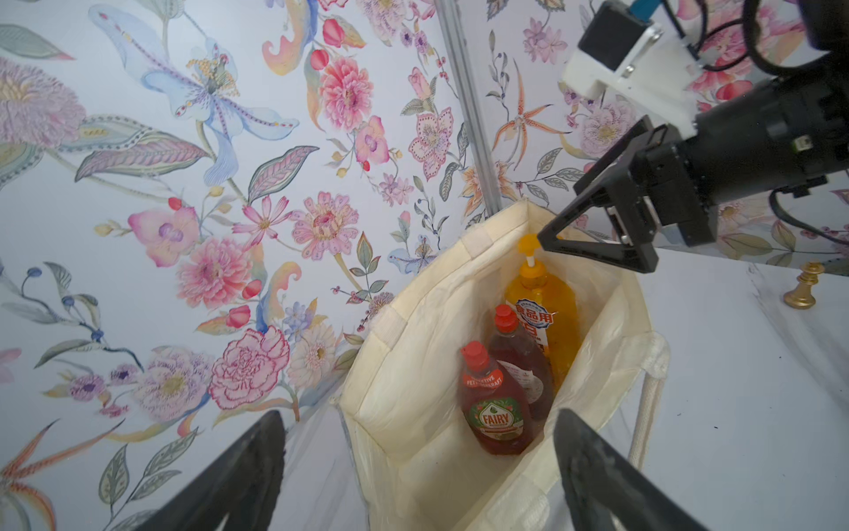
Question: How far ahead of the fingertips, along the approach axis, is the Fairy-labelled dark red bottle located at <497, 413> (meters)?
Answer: roughly 0.208 m

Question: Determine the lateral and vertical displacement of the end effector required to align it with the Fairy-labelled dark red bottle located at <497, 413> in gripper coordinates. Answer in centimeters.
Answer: 10.4 cm to the right; 26.7 cm down

